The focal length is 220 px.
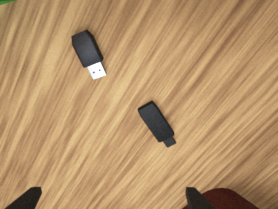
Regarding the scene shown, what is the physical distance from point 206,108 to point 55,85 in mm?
138

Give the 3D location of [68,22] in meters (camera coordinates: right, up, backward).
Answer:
(-0.054, 0.063, -0.167)

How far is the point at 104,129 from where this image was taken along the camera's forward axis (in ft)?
0.694

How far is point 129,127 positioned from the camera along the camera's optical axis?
0.211m

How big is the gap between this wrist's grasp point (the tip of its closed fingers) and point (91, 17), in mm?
128

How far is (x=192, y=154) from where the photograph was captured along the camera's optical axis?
0.744ft

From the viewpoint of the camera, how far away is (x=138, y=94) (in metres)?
0.195

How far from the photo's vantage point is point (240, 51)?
179 millimetres

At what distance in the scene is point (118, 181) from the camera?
243 millimetres

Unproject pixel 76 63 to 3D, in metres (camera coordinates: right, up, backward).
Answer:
(-0.052, 0.034, -0.182)

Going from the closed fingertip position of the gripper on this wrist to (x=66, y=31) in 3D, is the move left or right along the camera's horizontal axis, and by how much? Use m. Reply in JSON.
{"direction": "left", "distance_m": 0.046}

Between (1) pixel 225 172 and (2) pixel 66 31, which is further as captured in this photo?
(1) pixel 225 172

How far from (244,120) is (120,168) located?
0.134 metres

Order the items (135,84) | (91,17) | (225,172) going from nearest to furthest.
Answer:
(91,17) < (135,84) < (225,172)

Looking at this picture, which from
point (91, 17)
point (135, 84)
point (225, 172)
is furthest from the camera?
point (225, 172)

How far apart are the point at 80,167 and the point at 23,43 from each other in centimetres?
13.3

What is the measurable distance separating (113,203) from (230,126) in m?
0.160

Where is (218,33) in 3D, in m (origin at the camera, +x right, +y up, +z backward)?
(0.063, 0.056, -0.172)

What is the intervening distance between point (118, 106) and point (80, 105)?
0.116 feet

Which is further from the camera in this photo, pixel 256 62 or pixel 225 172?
pixel 225 172

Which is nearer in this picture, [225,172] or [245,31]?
[245,31]

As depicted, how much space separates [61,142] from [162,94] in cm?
11.2

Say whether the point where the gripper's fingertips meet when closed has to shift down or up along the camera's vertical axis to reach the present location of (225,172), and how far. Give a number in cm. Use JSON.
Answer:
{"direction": "down", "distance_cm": 3.8}

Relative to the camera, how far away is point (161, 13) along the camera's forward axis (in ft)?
0.541

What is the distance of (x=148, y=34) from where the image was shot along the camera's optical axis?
0.172 meters

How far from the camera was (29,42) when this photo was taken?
17.3cm

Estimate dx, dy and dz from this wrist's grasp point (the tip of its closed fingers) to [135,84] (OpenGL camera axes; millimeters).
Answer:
(8, 54, -97)
